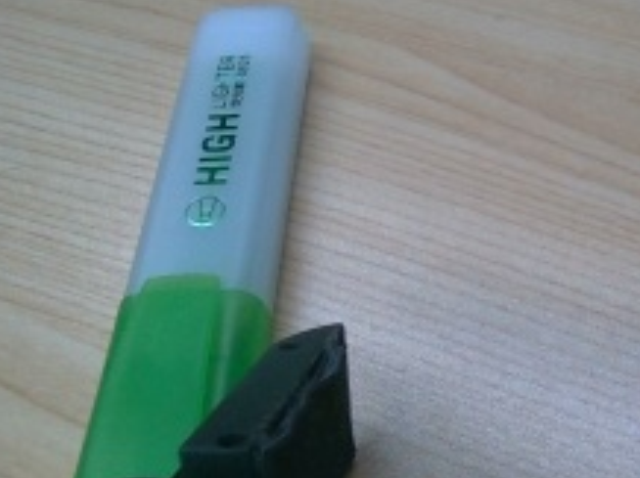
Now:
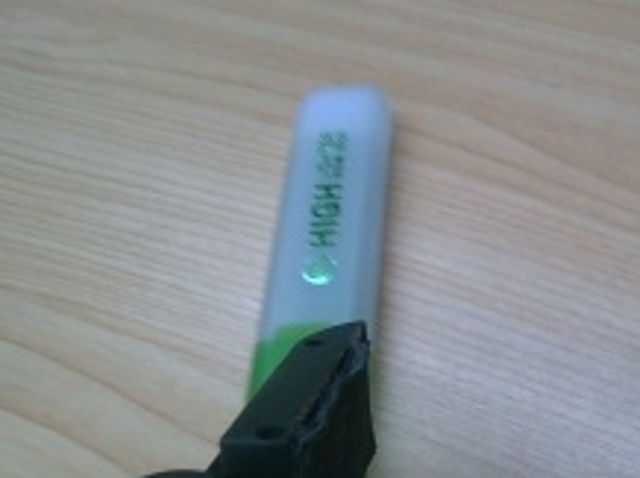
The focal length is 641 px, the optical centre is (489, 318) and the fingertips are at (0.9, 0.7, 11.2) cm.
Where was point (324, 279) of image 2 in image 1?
[211, 222]
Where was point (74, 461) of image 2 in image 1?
out of view
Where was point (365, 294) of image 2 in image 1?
[263, 243]
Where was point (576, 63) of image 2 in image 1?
out of view
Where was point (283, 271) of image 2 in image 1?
[161, 213]
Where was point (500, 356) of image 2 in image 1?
[424, 316]
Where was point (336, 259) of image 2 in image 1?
[227, 199]
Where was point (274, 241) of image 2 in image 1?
[155, 180]
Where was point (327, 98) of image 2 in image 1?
[231, 18]
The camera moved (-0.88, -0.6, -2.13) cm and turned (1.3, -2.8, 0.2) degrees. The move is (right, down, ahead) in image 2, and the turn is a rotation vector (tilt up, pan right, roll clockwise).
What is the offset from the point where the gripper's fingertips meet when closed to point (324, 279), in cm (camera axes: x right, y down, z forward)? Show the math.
Match in image 1: (211, 222)
Lens distortion: small
Corrected for the turn = (211, 222) rotated by (-1.3, 2.8, -0.2) degrees = (248, 239)
Disparity in x = 248 − 324 = -76 px
Pixels from centre = 248 − 489 = -241 px
Depth = (focal length × move right − pixels from centre × move ahead) / disparity = (641 × (-0.88) − (-241) × (-2.13)) / (-76) = (-564.08 − 513.33) / (-76) = -1077.41 / (-76) = 14.2 cm
Right of the camera = (x − centre x) × depth / focal length = (324 − 489) × 14.2 / 641 = -3.7 cm
Down from the camera = (y − centre y) × depth / focal length = (279 − 318) × 14.2 / 641 = -0.9 cm
From the fingertips = (right, down, depth) − fingertips = (-3.7, -0.9, 14.2) − (0.9, 0.7, 11.2) = (-4.6, -1.6, 3.0) cm
Between the fingers? no
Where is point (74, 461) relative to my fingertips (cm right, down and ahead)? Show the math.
Match in image 1: out of view, so can't triangulate
Depth by eye ≈ 13.2 cm
Right of the camera = (x − centre x) × depth / focal length = (74 − 489) × 13.2 / 641 = -8.5 cm
Down from the camera = (y − centre y) × depth / focal length = (461 − 318) × 13.2 / 641 = 2.9 cm
From the fingertips = (right, down, depth) − fingertips = (-8.5, 2.9, 13.2) − (0.9, 0.7, 11.2) = (-9.4, 2.2, 2.0) cm
Between the fingers? no
